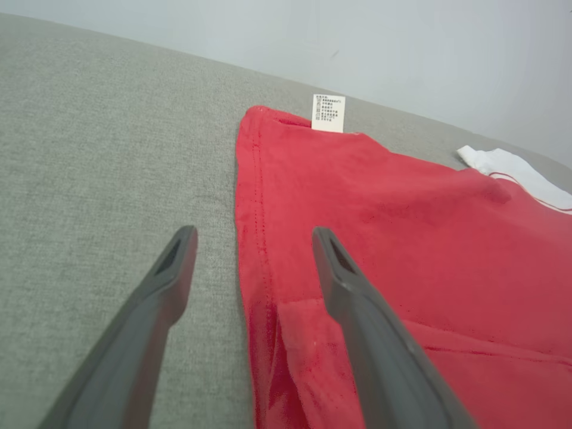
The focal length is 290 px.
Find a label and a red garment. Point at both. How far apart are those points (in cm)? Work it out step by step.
Label: at (327, 103), depth ≈ 22.4 cm
Red garment: at (485, 264), depth ≈ 20.4 cm
Offset in the image plane ≈ 16.6 cm
Depth offset = 22.4 - 20.4 = 2.0 cm
Total distance = sqrt(offset in the image plane^2 + depth offset^2) = sqrt(16.6^2 + 2.0^2) = 16.7 cm
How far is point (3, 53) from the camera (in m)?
0.217
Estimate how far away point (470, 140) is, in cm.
38.7
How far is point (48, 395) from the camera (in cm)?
9.9
